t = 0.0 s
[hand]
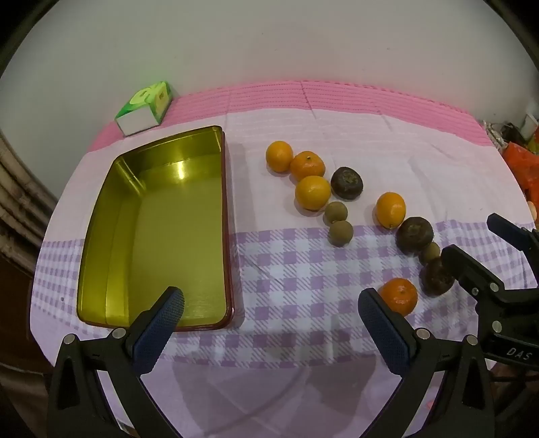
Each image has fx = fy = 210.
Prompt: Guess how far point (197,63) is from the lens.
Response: 0.330 m.

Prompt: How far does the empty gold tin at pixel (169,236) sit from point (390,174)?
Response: 0.291 m.

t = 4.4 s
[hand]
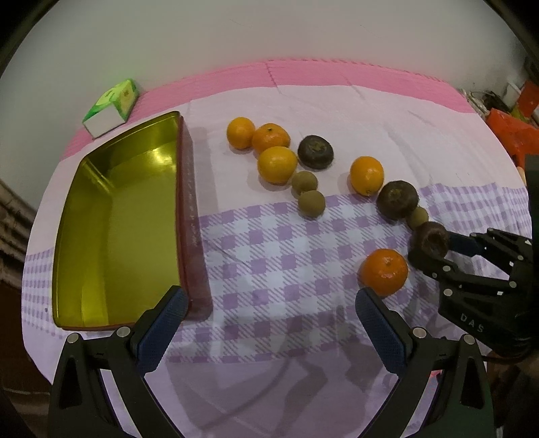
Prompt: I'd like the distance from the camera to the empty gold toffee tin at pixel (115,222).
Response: 0.194 m.

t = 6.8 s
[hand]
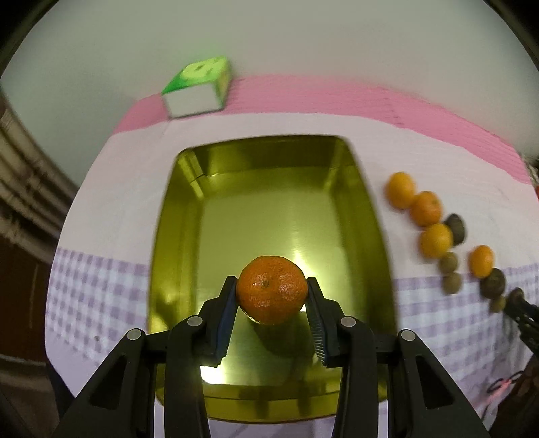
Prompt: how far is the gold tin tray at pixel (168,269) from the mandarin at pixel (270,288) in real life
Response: 0.095 m.

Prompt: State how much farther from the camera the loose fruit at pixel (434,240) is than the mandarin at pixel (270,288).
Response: 0.054 m.

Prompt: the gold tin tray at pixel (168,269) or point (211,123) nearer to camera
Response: The gold tin tray at pixel (168,269).

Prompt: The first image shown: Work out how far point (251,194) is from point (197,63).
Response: 0.366 m.

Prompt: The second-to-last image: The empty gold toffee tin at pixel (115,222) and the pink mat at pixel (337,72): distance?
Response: 0.462 m.

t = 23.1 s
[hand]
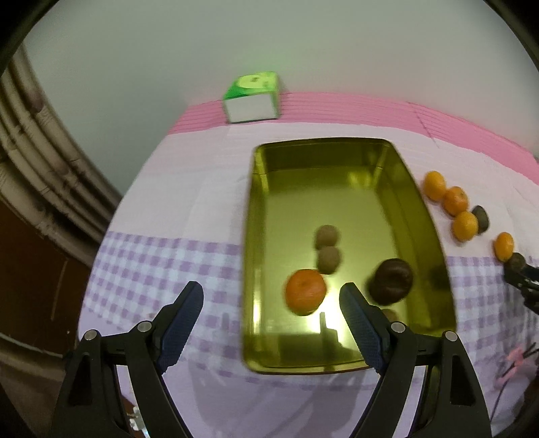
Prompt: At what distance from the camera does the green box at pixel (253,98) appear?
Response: 0.306 m.

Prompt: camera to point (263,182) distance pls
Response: 0.250 m.

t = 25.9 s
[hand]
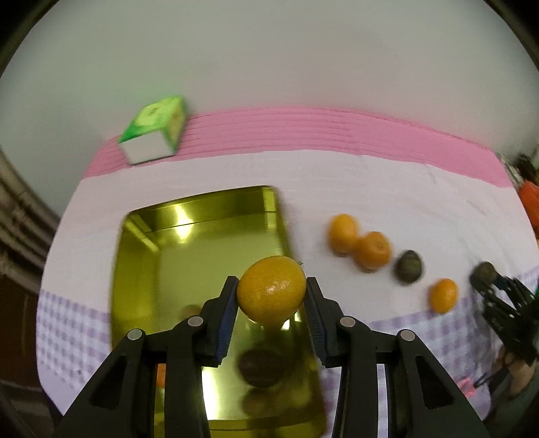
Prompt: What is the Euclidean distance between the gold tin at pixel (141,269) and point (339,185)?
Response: 0.265 m.

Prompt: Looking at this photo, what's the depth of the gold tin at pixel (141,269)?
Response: 0.201 m.

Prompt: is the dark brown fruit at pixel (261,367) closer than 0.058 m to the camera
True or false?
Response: False.

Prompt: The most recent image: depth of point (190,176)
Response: 0.276 m.

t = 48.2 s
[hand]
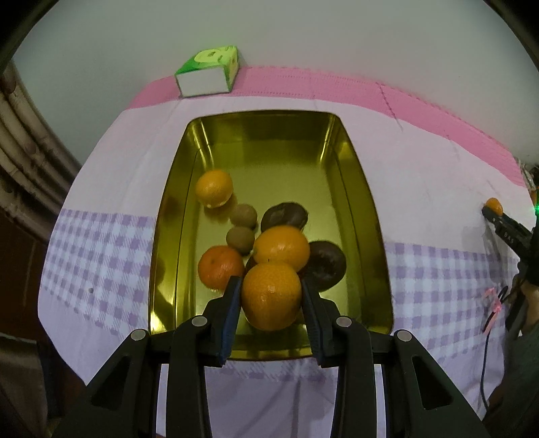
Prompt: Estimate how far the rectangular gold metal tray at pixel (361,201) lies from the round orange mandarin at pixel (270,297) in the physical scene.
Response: 0.125 m.

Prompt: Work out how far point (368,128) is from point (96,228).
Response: 0.404 m.

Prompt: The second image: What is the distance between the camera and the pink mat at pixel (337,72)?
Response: 0.318 m.

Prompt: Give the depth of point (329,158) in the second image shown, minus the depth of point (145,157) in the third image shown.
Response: -0.054 m.

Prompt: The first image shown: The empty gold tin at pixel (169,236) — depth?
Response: 0.214 m.

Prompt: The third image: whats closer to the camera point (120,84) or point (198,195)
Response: Point (198,195).

